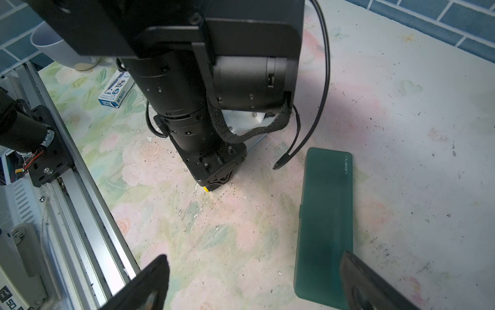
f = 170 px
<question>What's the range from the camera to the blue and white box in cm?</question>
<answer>40.3</answer>
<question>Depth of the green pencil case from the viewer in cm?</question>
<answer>23.4</answer>
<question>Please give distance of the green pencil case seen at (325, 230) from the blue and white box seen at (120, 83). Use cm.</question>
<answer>50.3</answer>
